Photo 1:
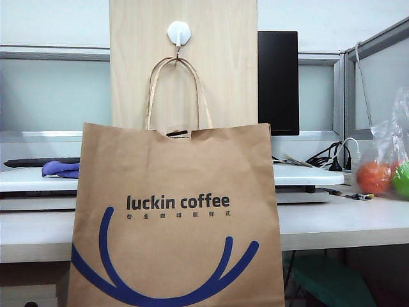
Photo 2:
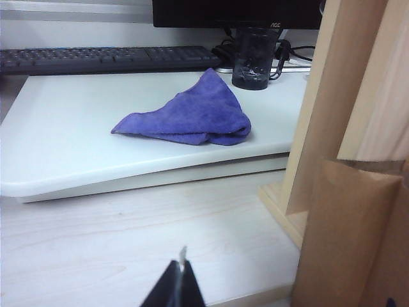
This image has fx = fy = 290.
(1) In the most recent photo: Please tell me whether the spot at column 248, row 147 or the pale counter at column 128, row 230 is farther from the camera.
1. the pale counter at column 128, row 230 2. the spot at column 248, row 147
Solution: 2. the spot at column 248, row 147
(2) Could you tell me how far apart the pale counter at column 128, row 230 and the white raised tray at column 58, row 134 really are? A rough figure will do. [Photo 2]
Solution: 6 inches
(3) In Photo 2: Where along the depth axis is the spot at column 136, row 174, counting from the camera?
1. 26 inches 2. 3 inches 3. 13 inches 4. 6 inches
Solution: 3. 13 inches
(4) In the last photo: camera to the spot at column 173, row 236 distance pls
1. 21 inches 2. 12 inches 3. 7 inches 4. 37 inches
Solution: 2. 12 inches
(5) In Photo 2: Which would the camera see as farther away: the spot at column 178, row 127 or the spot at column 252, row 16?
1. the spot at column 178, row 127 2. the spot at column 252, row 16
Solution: 2. the spot at column 252, row 16
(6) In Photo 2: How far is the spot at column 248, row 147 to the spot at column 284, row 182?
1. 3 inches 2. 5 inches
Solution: 1. 3 inches
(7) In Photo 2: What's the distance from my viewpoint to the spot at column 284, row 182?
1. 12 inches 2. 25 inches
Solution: 1. 12 inches
